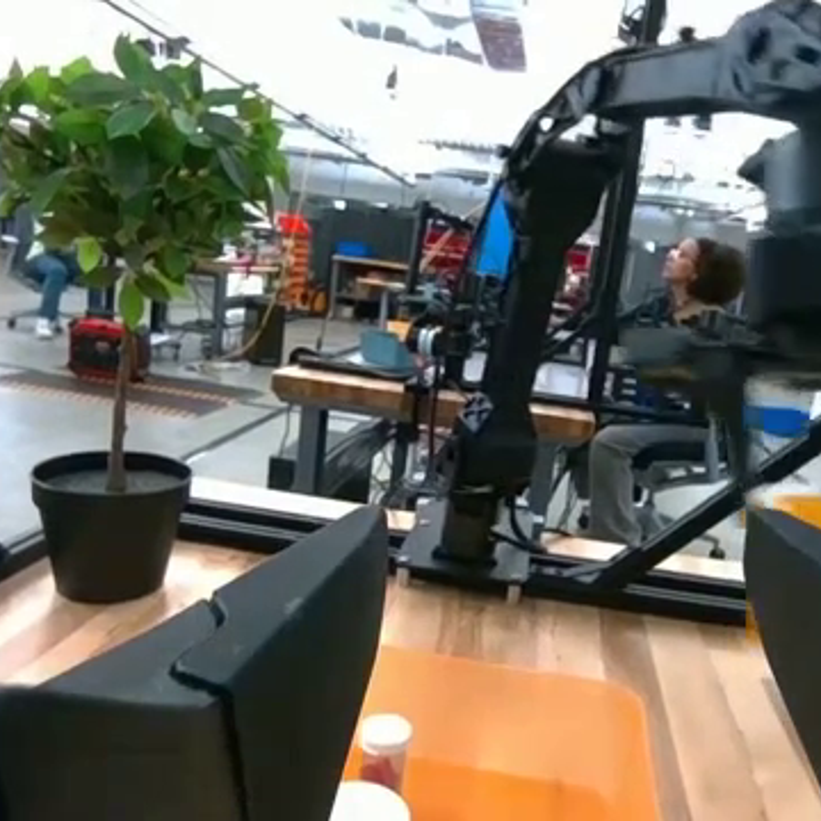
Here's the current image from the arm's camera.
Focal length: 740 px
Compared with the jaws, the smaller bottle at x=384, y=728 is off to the left.
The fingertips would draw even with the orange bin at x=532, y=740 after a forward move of 27 centimetres.
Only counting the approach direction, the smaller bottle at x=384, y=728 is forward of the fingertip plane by 22 centimetres.
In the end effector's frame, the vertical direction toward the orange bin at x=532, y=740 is down.
